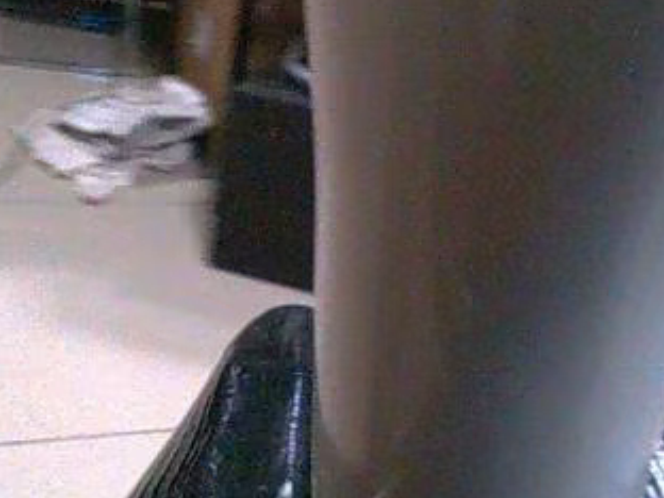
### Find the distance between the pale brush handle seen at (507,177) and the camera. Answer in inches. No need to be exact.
Approx. 2 inches

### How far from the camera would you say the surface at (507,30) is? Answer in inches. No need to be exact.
Approx. 2 inches

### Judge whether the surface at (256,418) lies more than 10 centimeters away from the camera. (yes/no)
No

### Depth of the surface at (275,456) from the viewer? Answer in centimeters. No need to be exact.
Approx. 6 centimeters

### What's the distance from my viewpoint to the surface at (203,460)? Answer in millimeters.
Approx. 62 millimeters

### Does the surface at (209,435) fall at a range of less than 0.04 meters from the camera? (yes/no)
No

